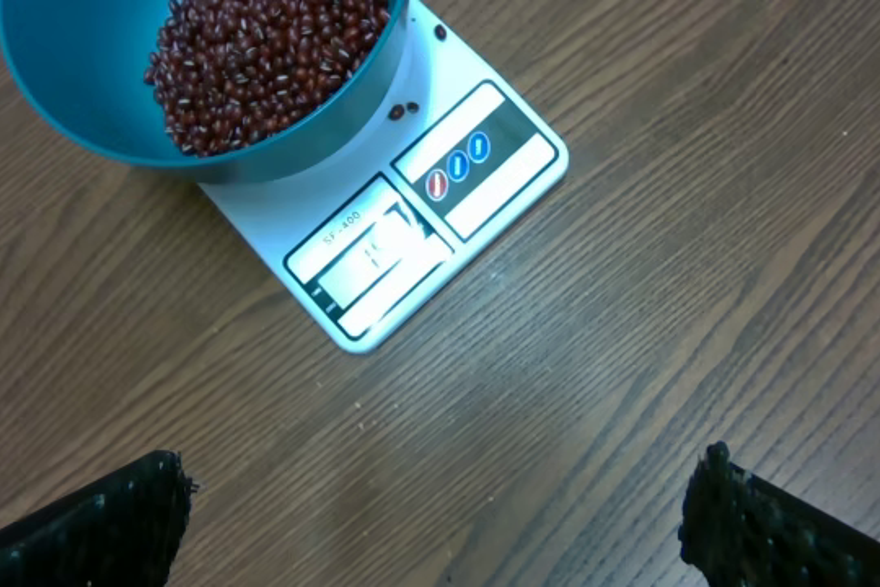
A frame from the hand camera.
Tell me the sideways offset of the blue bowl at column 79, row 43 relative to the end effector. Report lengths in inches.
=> The lateral shift required before the jaws line up with the blue bowl is 6.4 inches to the left.
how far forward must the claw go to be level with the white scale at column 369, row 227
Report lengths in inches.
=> The axial distance from the jaws to the white scale is 7.2 inches.
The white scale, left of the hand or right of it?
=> For alignment with the white scale, the direction of travel is left.
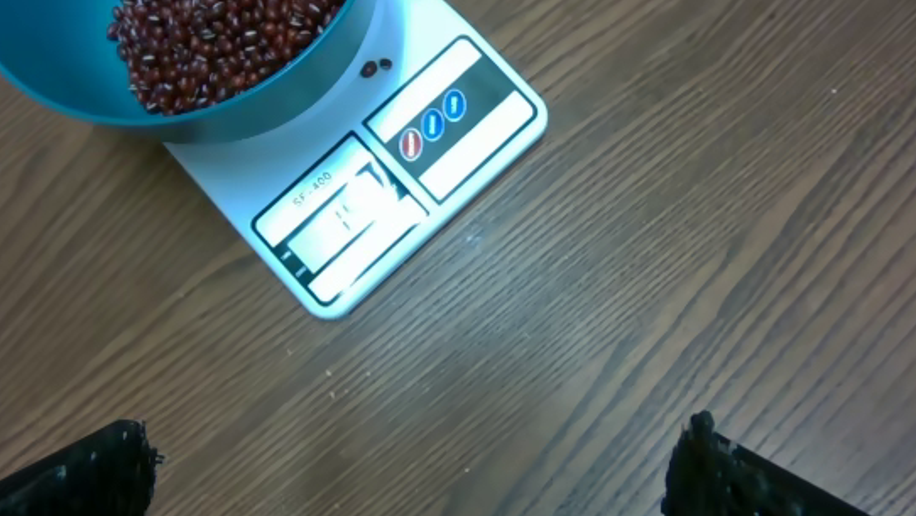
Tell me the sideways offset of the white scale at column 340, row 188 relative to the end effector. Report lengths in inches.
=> The lateral shift required before the jaws line up with the white scale is 1.5 inches to the left.
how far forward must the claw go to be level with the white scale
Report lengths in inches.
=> The axial distance from the jaws to the white scale is 7.2 inches.
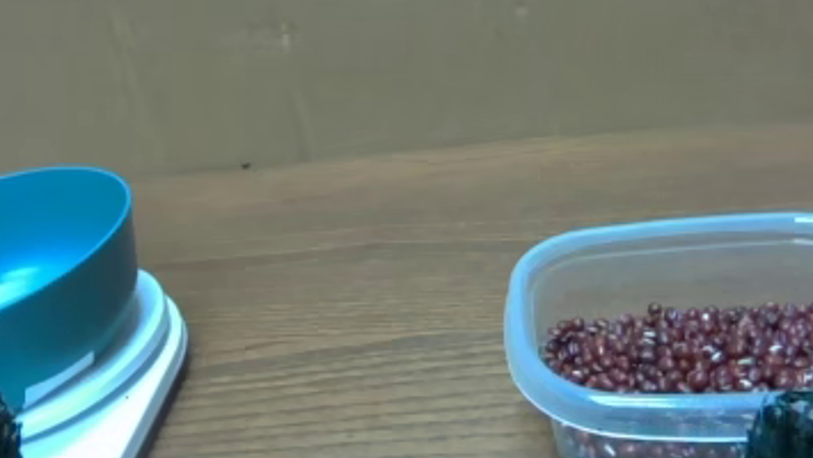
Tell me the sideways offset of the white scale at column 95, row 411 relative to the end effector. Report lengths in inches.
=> The lateral shift required before the jaws line up with the white scale is 5.6 inches to the left.
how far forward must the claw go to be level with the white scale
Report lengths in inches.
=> The axial distance from the jaws to the white scale is 8.0 inches.
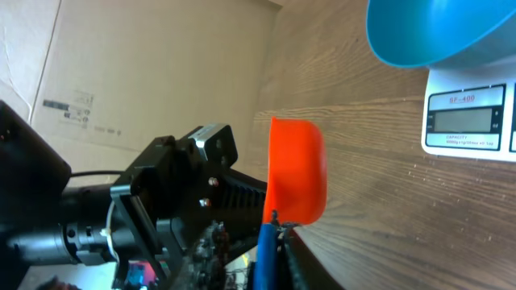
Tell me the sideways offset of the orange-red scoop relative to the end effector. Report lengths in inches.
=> The lateral shift required before the jaws line up with the orange-red scoop is 0.8 inches to the right.
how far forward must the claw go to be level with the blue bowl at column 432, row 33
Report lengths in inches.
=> The axial distance from the jaws to the blue bowl is 8.5 inches.
